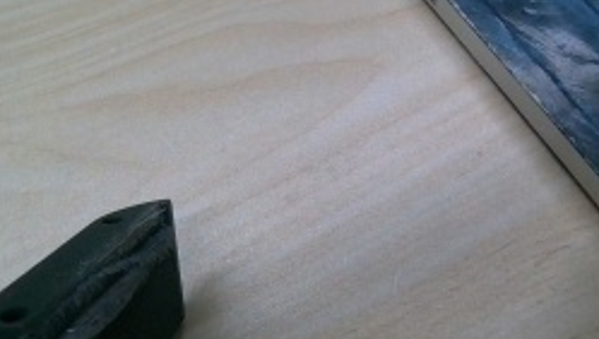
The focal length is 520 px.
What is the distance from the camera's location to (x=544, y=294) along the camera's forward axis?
0.093 m

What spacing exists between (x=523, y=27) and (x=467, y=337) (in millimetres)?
71

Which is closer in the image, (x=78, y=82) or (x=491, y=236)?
(x=491, y=236)

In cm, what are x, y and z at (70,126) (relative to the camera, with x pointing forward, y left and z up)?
(12.6, 5.1, 0.9)

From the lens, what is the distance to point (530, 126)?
0.112 meters

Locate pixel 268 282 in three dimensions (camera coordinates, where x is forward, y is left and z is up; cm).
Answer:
(10.1, 0.6, -2.2)

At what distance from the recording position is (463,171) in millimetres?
108

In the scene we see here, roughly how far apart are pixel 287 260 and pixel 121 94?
0.058m

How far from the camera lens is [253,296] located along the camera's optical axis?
0.100 metres

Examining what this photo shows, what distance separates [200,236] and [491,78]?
0.075 m

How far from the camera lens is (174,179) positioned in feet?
0.380

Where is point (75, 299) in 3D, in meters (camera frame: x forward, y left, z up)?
(0.067, 0.027, -0.016)

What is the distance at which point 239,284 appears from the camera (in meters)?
0.102

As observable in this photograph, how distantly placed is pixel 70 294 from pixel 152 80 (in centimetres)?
7.4

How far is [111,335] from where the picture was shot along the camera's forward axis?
0.071 metres

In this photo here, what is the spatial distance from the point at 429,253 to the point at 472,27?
5.5 cm

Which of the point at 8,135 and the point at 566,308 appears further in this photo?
the point at 8,135

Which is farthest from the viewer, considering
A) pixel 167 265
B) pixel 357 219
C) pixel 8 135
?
pixel 8 135

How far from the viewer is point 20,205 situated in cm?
11.7

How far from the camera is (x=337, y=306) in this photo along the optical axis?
0.318 feet

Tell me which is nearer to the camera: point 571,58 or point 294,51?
point 571,58

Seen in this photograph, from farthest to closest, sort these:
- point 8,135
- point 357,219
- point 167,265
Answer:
point 8,135 → point 357,219 → point 167,265

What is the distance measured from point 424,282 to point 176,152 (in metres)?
0.060
